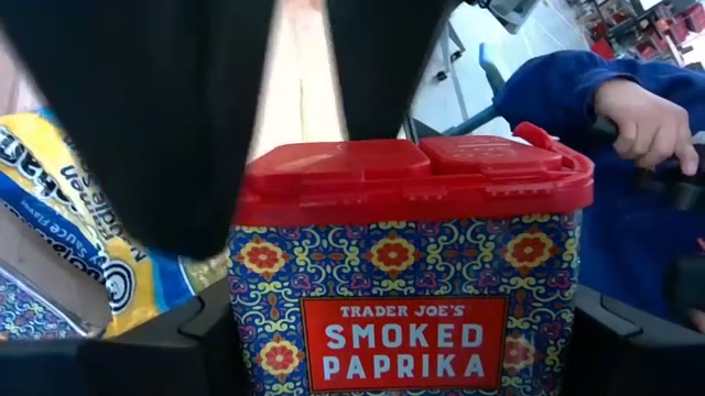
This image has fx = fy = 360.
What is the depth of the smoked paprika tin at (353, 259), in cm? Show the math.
Physical size: about 5.8 cm
Edge pixels: (231, 259), (578, 259)
Size in pixels = 578 - 231 = 347 px
Distance = focal length * physical size / size in pixels = 360 * 5.8 / 347 = 6.0 cm
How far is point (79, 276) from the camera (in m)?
0.184
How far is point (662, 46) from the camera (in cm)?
233.1
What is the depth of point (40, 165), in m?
0.159
